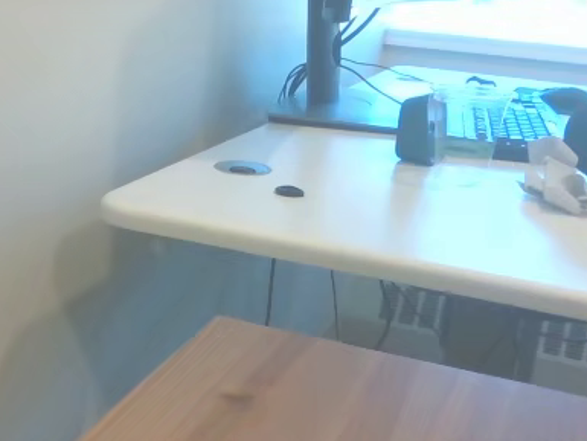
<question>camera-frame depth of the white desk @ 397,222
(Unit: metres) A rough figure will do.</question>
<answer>The white desk @ 397,222 sits about 0.86 metres away.</answer>
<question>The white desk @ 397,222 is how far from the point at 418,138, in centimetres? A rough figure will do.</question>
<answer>They're about 24 centimetres apart.</answer>
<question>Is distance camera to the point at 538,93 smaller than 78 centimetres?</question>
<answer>No</answer>
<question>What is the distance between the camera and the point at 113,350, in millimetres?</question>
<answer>That's 1080 millimetres.</answer>
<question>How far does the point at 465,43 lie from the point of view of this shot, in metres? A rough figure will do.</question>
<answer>Around 2.06 metres.</answer>
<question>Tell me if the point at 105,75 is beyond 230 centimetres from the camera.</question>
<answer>No</answer>
